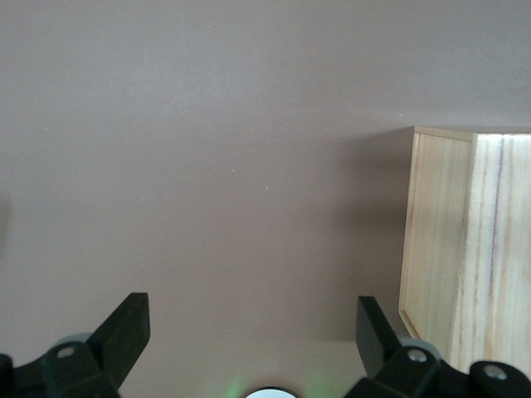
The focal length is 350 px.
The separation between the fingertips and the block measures 370 millimeters.
